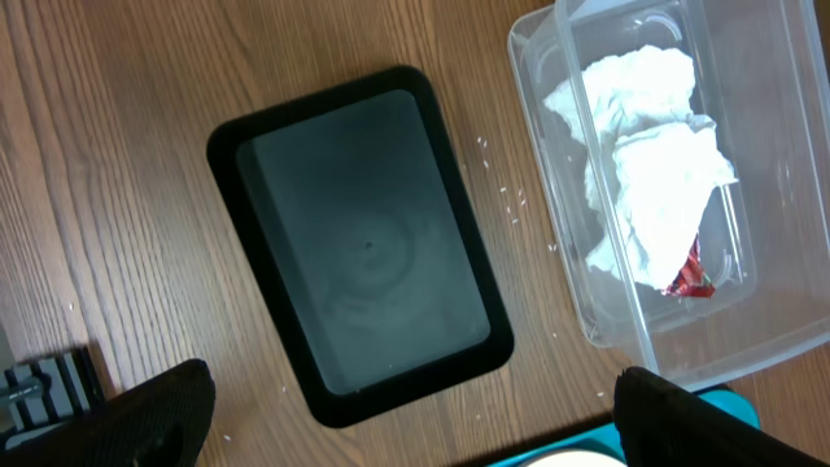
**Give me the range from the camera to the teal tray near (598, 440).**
42.9 centimetres.

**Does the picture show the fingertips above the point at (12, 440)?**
Yes.

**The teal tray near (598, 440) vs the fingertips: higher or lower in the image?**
Lower.

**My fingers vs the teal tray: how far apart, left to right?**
Right 18.7 centimetres.

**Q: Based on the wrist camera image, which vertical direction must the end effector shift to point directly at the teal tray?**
Down.

